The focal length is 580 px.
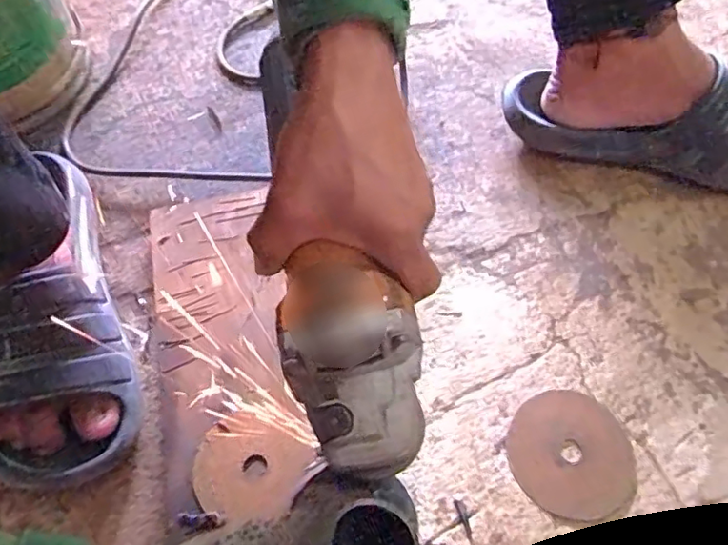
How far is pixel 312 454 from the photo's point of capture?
1.247 ft

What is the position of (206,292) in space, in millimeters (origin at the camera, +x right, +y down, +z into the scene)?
(-121, 15, 445)

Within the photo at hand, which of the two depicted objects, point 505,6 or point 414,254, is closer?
point 414,254

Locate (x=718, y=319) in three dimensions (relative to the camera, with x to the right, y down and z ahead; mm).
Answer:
(282, 37, 462)

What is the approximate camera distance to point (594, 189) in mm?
526

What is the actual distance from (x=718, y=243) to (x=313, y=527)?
0.42m

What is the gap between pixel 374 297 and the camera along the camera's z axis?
28.3 centimetres

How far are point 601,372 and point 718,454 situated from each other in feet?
0.30

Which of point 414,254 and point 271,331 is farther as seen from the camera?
point 271,331

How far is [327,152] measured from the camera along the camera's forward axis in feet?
0.91

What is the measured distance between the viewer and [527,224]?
0.50 m

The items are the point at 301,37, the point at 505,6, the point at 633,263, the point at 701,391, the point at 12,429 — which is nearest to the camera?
the point at 301,37

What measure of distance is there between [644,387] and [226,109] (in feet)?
1.44

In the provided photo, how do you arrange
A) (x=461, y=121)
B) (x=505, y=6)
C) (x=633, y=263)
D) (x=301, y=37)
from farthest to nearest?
1. (x=505, y=6)
2. (x=461, y=121)
3. (x=633, y=263)
4. (x=301, y=37)

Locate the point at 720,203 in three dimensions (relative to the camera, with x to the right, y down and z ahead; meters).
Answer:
(0.312, -0.060, 0.509)

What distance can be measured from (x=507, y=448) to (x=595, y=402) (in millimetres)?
76

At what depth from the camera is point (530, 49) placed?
0.61 m

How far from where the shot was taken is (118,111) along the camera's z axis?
55.9 centimetres

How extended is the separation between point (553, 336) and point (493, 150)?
0.618ft

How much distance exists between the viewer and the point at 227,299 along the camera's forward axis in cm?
44.3

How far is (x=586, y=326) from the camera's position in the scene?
45.7 cm

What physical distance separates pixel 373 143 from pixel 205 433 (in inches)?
9.08

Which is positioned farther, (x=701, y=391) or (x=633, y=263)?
(x=633, y=263)
